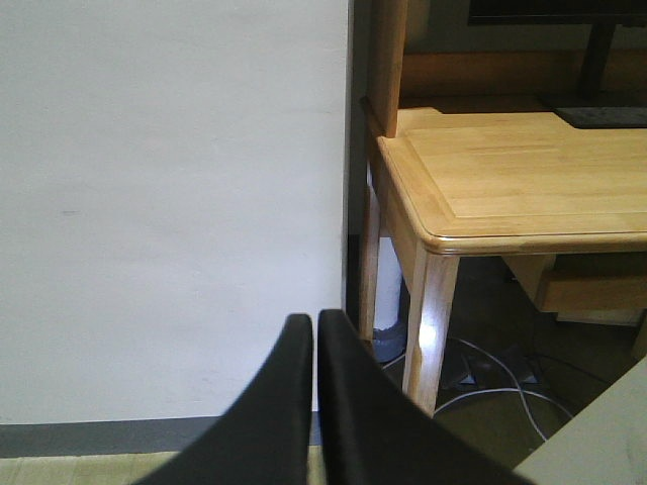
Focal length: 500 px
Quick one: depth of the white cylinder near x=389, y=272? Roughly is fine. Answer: Approximately 124 centimetres
